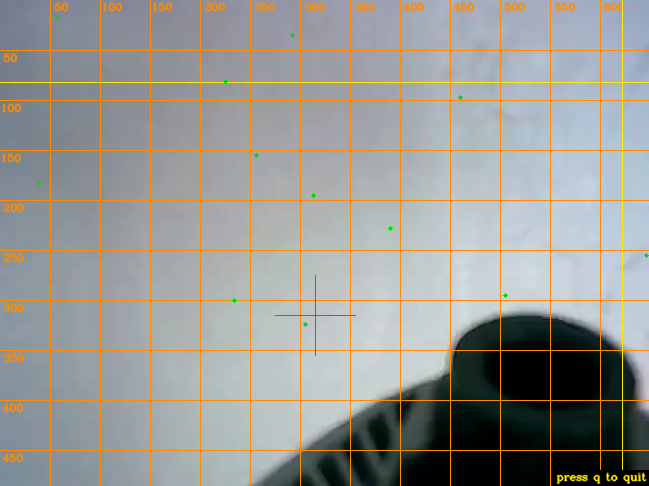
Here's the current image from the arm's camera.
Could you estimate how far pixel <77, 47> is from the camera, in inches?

8.8

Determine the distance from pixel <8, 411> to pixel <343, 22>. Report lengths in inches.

9.7

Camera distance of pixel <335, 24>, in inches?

9.0

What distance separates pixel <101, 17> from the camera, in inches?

8.8

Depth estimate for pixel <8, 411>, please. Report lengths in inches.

8.5

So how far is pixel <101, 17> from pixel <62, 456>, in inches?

8.3

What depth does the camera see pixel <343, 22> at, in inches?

9.0

